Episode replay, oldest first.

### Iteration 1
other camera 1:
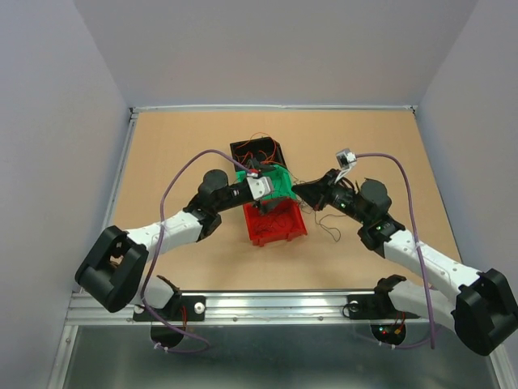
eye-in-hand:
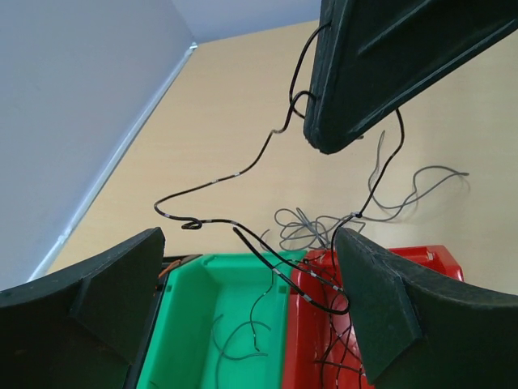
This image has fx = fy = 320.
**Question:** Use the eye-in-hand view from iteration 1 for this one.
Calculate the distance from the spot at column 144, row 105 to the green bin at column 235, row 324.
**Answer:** 526 mm

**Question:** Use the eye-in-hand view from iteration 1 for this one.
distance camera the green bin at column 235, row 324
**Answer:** 325 mm


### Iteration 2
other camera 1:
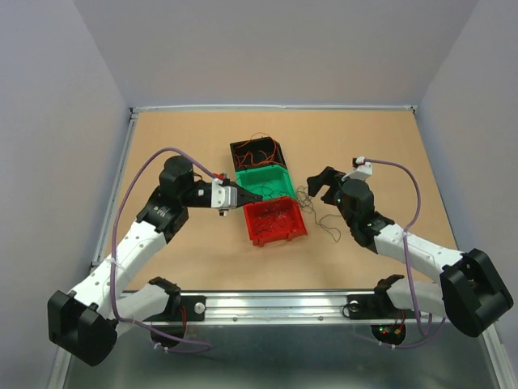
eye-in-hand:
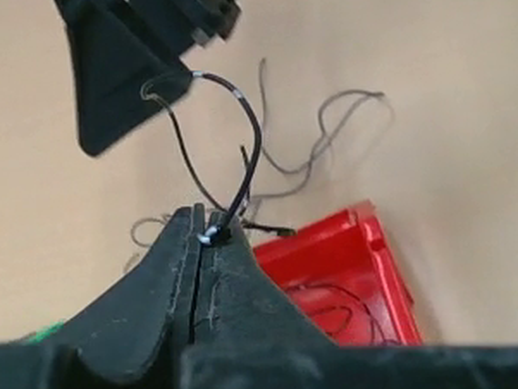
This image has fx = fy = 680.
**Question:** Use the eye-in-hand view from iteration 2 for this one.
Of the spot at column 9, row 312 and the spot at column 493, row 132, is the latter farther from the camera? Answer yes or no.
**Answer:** no

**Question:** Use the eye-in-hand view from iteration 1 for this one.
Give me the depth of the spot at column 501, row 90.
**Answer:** 369 mm

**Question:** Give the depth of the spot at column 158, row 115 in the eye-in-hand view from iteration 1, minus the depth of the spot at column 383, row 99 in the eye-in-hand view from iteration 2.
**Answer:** 156 mm

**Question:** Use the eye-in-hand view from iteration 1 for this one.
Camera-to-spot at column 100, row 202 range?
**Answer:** 546 mm

